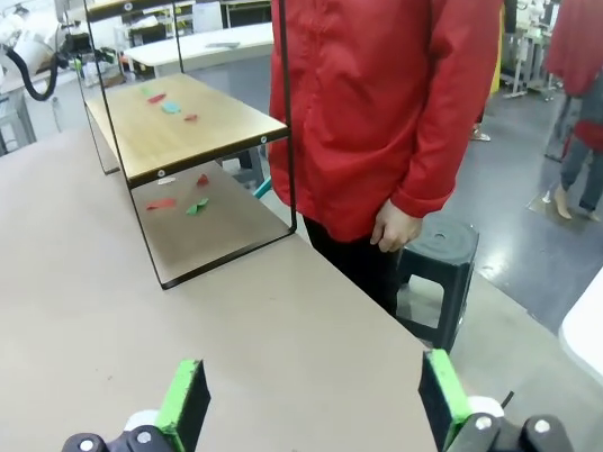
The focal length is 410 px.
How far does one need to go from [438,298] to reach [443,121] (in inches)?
41.72

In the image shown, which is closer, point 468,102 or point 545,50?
point 468,102

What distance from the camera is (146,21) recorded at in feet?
15.712

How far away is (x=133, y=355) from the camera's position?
411 mm

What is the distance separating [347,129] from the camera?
66.4 cm

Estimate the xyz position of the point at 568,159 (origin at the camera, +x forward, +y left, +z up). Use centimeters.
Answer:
(185.9, -145.2, 38.4)

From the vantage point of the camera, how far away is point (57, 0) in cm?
454.5

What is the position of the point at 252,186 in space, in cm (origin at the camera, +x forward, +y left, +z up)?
(242.9, 29.4, 24.2)

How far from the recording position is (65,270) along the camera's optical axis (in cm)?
52.9

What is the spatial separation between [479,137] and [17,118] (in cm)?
312.3

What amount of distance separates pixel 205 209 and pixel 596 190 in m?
2.181

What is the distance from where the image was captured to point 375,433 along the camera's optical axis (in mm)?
336

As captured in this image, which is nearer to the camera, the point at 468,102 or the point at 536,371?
the point at 468,102

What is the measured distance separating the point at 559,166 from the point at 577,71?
1.114 m

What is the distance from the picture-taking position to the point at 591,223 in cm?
195.4

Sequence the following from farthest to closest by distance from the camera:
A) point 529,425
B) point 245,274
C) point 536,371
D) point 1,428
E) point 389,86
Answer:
point 536,371
point 389,86
point 245,274
point 1,428
point 529,425

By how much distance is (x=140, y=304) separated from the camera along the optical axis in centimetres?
47.8

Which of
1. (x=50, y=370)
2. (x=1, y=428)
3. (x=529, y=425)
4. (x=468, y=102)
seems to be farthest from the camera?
(x=468, y=102)

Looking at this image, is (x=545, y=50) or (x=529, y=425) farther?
(x=545, y=50)

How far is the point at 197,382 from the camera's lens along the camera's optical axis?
0.406 feet

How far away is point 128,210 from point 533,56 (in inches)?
179.89

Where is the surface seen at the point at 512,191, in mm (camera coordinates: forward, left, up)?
(2221, -1271, 220)

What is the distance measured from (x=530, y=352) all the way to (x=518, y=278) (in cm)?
42.4
